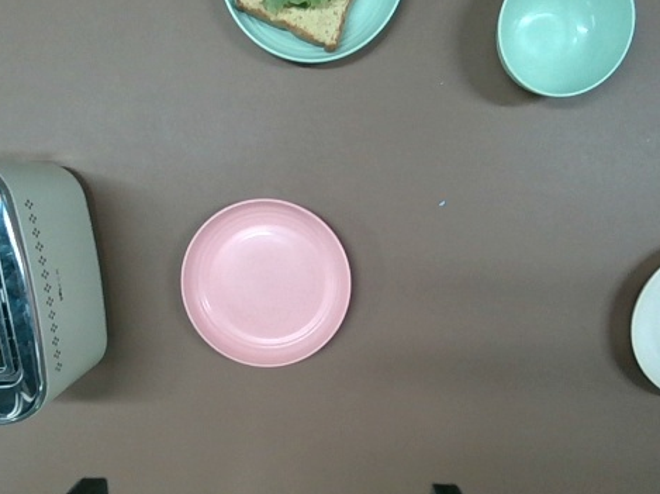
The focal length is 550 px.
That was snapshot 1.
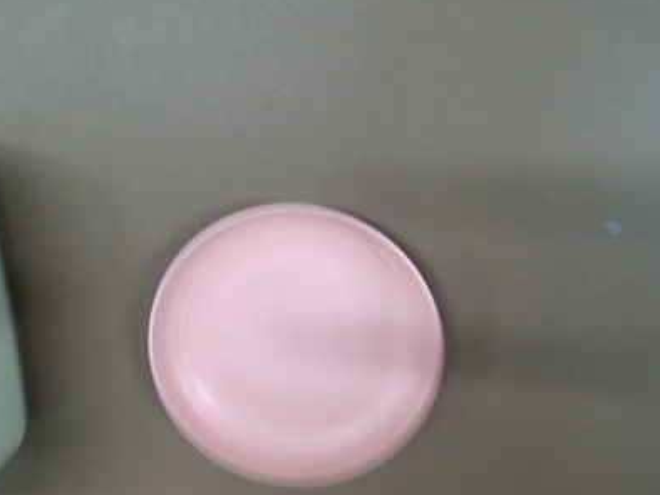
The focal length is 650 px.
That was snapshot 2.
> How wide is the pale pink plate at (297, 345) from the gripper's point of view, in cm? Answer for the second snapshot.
20.5
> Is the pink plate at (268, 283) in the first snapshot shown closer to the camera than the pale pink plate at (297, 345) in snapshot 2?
No.
